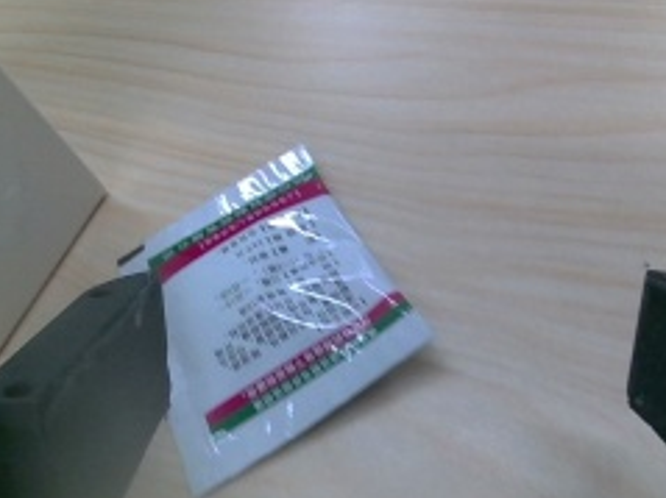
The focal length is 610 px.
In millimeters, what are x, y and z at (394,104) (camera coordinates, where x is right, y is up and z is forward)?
(21, 48, 203)

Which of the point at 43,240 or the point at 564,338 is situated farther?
the point at 43,240

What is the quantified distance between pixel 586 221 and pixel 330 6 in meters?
0.137

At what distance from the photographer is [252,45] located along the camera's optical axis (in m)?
0.240

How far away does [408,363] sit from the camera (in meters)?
0.152

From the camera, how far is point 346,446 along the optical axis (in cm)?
14.4

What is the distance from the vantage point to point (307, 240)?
17.6 centimetres

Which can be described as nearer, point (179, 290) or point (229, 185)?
point (179, 290)

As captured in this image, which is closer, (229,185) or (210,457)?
(210,457)

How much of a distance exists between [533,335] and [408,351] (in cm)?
3.1

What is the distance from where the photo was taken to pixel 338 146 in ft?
0.653

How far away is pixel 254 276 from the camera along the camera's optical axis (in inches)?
6.72

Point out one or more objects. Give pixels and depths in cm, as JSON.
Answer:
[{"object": "table", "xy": [592, 101], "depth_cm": 18.4}, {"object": "sachet", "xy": [285, 301], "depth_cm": 16.3}]

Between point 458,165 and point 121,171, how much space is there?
0.119 metres

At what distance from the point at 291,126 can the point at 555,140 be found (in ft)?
0.284

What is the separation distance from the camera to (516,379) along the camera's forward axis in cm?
14.3

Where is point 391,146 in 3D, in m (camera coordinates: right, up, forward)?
(0.019, 0.033, 0.193)

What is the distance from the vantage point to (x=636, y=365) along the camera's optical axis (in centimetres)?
9.5
